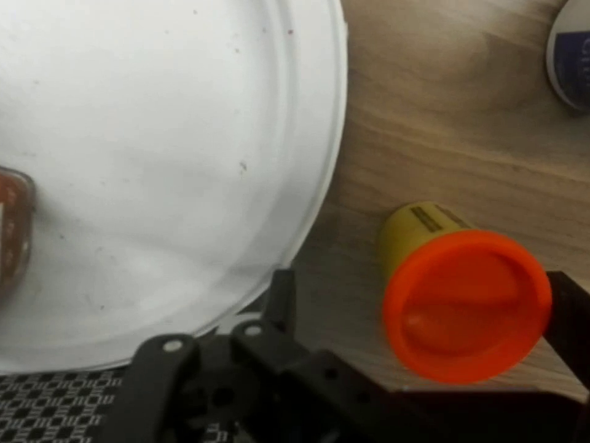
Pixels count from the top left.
- What's the camera's distance to the point at (499, 178)? Use m. Answer in JSON.
- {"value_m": 0.172}
- What's the camera's distance to the orange-lidded yellow tub at (469, 304)? Use m. Answer in JSON.
- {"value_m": 0.138}
- What's the camera's distance to the point at (171, 157)? Use m. Answer in JSON.
- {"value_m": 0.168}
- What's the camera's distance to the point at (69, 192)? Use m. Answer in JSON.
- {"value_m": 0.174}
- What's the camera's distance to the point at (482, 79)? Use m. Answer in JSON.
- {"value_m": 0.159}
- What's the camera's distance to the point at (139, 302)? Use m. Answer in JSON.
- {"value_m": 0.182}
